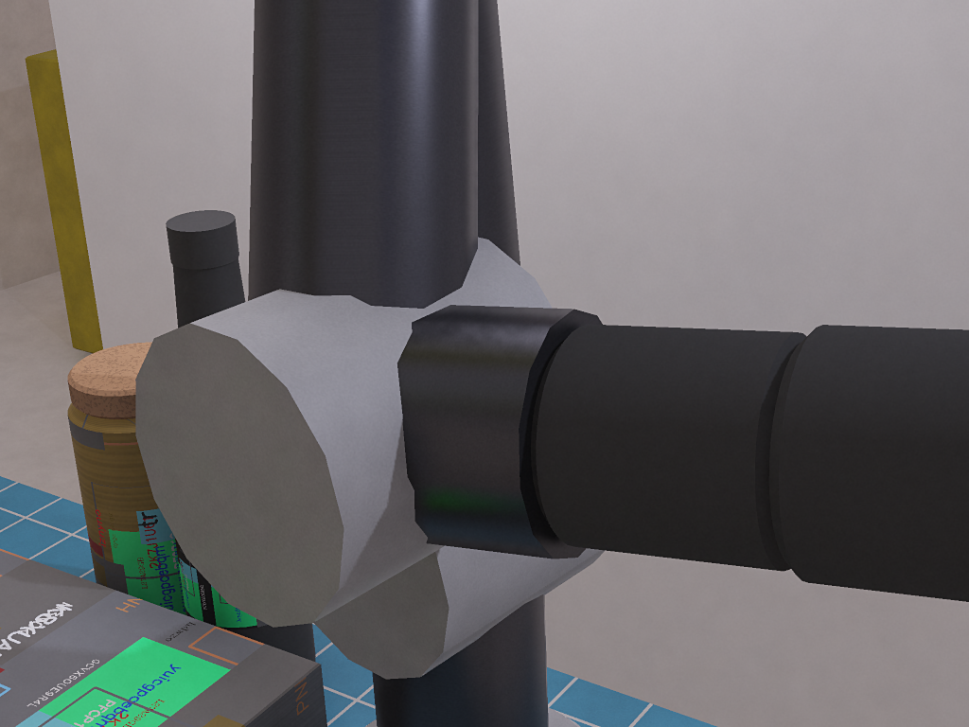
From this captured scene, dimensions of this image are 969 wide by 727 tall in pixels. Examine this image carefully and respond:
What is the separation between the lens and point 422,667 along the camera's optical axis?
51.9cm

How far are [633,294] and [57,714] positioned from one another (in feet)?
1.372

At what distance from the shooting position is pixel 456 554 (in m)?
0.499

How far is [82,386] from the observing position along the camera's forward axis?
0.705 m

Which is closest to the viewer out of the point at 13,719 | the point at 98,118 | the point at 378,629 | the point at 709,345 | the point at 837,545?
the point at 837,545

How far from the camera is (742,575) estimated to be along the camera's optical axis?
912 millimetres

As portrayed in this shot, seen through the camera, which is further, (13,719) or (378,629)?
(13,719)

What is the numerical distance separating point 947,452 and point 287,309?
6.92 inches

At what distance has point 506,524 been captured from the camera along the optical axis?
1.277 ft

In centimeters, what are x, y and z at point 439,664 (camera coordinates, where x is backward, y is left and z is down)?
(-54.5, 1.6, 11.0)

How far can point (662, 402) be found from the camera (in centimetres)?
36.5

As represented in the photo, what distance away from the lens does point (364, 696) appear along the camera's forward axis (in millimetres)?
715

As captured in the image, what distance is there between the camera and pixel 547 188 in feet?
2.925

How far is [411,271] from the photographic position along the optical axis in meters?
0.416

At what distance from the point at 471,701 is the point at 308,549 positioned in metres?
0.179

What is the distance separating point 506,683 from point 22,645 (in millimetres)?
243

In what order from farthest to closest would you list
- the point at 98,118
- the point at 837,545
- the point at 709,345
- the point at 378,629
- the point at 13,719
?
the point at 98,118, the point at 13,719, the point at 378,629, the point at 709,345, the point at 837,545

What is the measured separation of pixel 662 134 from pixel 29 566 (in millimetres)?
407

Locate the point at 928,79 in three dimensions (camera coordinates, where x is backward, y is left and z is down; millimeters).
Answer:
(-739, -220, -141)

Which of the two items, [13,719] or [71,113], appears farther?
[71,113]

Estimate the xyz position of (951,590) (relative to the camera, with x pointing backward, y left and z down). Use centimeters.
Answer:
(-34.4, -10.7, 5.2)

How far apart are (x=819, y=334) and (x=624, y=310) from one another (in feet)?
1.739
